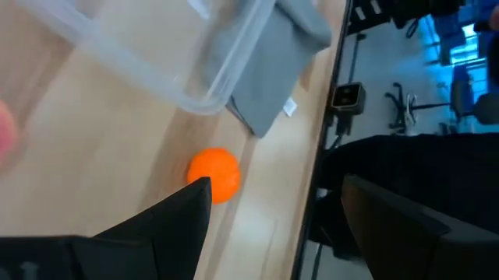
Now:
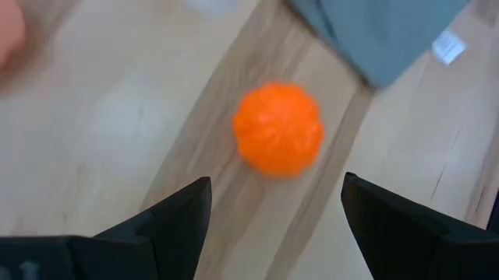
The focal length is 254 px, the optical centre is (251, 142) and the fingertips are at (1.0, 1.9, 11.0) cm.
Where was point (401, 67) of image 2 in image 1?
[270, 122]
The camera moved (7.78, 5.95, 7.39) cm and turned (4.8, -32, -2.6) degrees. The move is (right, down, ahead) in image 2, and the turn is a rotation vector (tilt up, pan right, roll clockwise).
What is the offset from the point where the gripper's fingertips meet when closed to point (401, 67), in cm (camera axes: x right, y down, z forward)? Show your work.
Same point in image 1: (270, 122)
Lens distortion: small
With the camera's turn undone = (270, 122) rotated by (-4.8, 32, 2.6) degrees = (438, 147)
Parallax in y = 147 - 67 = 80 px
Pixels from centre = 147 - 142 = 5 px
Depth = (focal length * move down - pixels from centre * move ahead) / parallax = (254 * 5.95 - 5 * 7.39) / 80 = (1511.3 - 36.95) / 80 = 1474.35 / 80 = 18.4 cm
Right of the camera ≈ 11.0 cm
Down from the camera ≈ -5.6 cm
From the fingertips = (right, down, depth) - fingertips = (11.0, -5.6, 18.4) - (1.0, 1.9, 11.0) = (10.0, -7.5, 7.4) cm
Between the fingers? no
